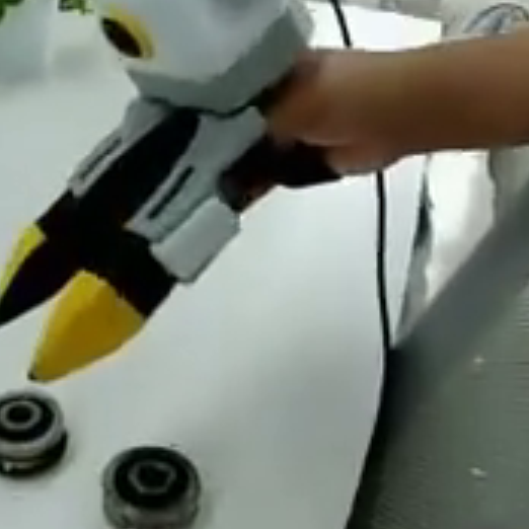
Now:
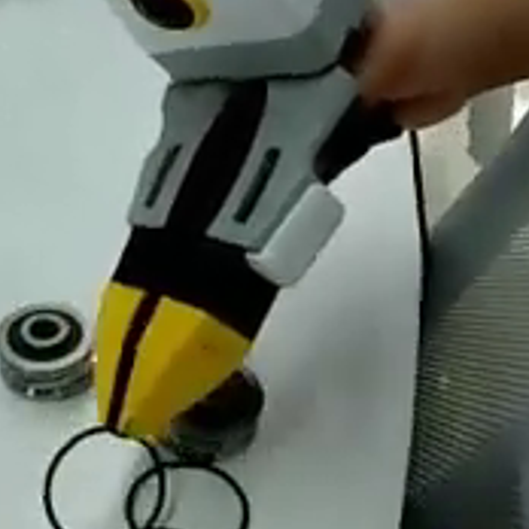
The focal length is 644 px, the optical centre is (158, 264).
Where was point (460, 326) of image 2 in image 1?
[411, 432]
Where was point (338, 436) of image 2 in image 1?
[274, 526]
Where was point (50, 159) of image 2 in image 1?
hidden
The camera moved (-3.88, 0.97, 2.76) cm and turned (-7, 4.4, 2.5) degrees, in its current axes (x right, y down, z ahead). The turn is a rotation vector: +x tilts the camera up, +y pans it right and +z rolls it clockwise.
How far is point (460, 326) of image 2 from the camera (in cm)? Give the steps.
Match in image 1: (411, 432)
Lens distortion: too large to triangulate
Estimated depth ≈ 30.7 cm
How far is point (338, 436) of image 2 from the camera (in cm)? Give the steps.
Match in image 1: (274, 526)
Lens distortion: too large to triangulate
Estimated depth ≈ 24.6 cm
